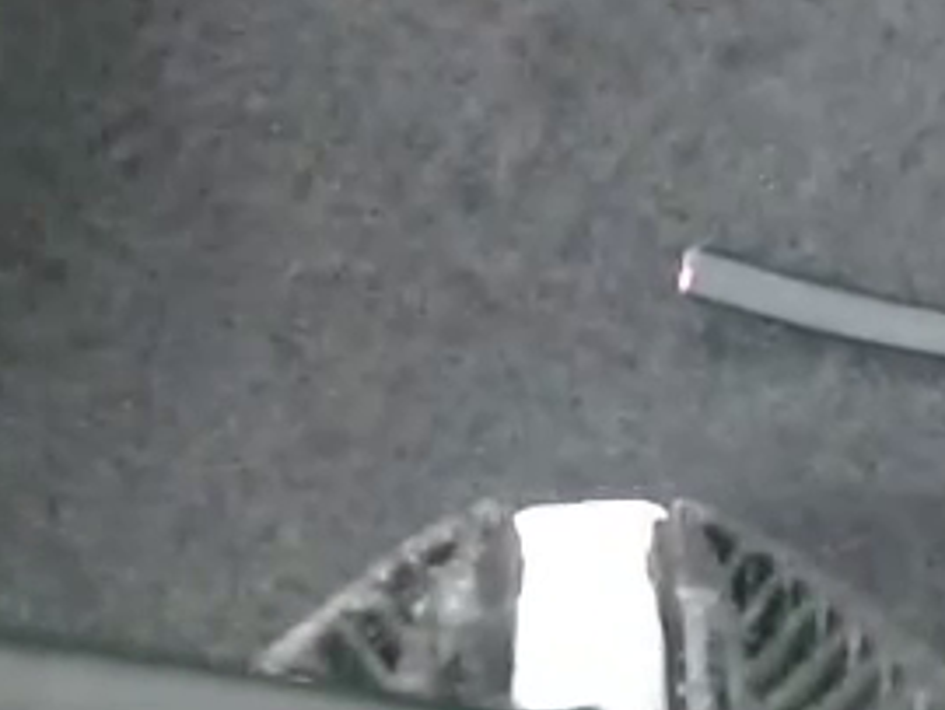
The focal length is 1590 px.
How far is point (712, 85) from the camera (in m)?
0.166
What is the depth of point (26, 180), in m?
0.157
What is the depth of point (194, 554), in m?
0.158
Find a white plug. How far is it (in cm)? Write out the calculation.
Pixel: (589, 648)
Edges: (512, 668), (666, 652)
Size in the image = sqrt((666 - 512)^2 + (668 - 652)^2) = 155 px
True size ≈ 1.1 cm
Depth = focal length * true size / size in the image = 1590 * 1.1 / 155 = 11.3 cm
